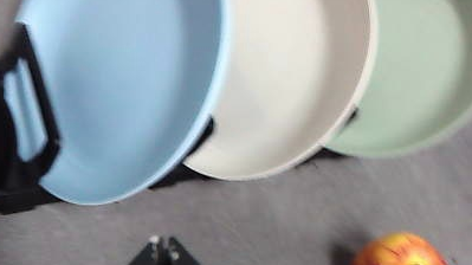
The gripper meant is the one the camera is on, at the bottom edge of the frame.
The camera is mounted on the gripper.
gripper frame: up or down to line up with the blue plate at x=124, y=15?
Up.
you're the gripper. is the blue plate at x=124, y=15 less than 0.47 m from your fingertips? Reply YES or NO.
YES.
